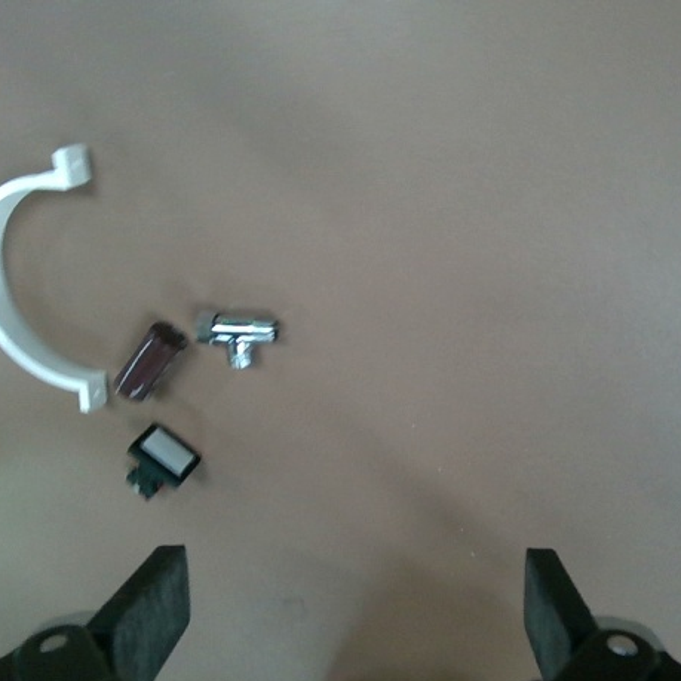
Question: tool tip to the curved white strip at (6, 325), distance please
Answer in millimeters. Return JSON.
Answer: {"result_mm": 416}

